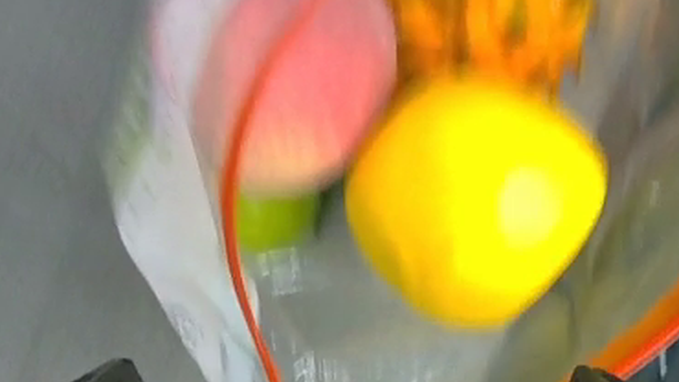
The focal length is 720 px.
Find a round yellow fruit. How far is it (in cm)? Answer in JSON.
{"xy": [476, 188], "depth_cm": 20.0}
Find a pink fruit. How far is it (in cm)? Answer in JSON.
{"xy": [329, 81], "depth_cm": 20.9}
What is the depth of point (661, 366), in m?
0.431
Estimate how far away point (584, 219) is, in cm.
21.3
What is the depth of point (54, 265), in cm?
36.3
